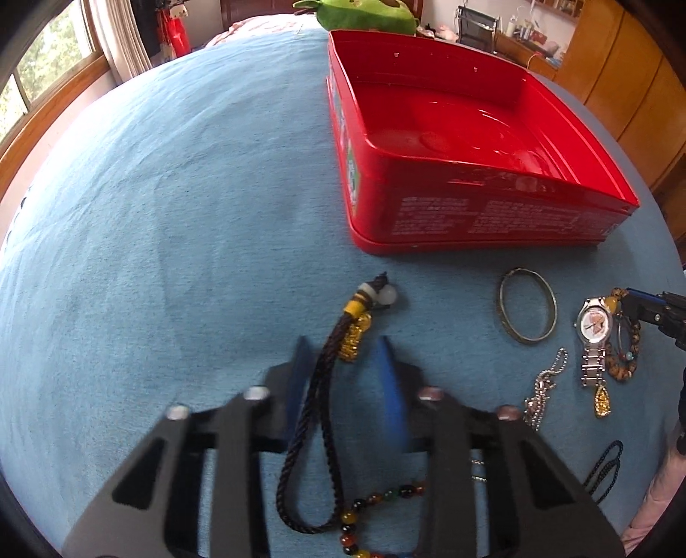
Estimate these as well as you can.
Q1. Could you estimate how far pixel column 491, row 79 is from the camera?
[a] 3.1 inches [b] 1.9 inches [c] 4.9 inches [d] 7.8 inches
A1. d

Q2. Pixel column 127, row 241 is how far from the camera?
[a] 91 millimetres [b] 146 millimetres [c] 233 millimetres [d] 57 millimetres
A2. b

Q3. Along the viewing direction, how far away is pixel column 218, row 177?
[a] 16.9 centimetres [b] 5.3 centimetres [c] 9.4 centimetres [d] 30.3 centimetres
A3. a

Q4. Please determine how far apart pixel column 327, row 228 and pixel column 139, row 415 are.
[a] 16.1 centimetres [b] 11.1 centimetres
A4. a

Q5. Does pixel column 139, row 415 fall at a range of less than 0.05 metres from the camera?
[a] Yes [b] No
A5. b

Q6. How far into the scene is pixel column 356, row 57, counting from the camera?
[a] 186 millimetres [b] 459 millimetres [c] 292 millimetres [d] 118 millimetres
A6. a

